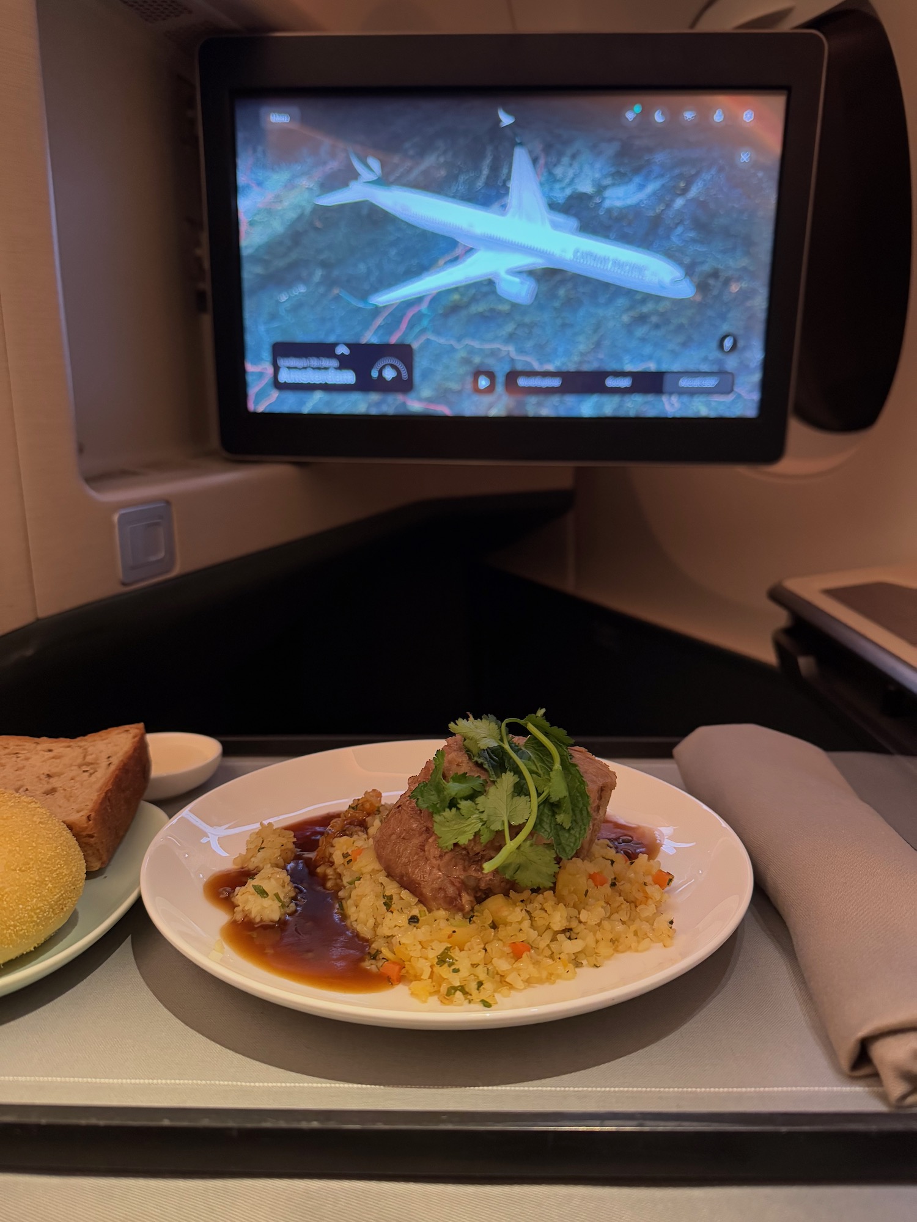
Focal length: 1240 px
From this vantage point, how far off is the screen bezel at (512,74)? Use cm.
Around 83.3 cm.
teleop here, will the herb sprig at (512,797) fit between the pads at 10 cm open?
Yes.
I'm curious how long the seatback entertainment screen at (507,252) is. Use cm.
Around 37.1 cm.
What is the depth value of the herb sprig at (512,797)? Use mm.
Around 508 mm.
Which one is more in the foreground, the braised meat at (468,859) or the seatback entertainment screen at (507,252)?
The braised meat.
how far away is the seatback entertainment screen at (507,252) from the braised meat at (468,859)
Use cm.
Around 51.1 cm.
